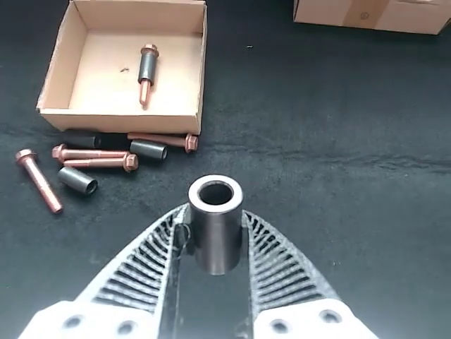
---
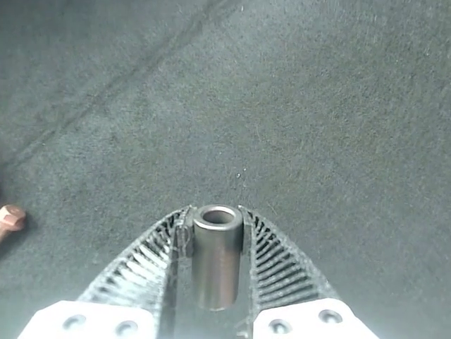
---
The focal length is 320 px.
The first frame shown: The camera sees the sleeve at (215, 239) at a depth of 117 mm.
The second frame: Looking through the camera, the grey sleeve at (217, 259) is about 120 mm away.
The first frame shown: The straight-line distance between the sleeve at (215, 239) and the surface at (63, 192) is 269 mm.
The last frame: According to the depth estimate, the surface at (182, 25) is 245 mm from the camera.
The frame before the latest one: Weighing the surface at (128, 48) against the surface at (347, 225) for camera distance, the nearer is the surface at (347, 225).
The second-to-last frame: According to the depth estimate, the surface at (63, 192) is 332 mm from the camera.
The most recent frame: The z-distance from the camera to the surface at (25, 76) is 253 mm.
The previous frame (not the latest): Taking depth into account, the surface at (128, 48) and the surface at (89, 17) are 61 mm apart.
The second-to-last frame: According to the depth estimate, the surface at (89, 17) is 397 mm from the camera.
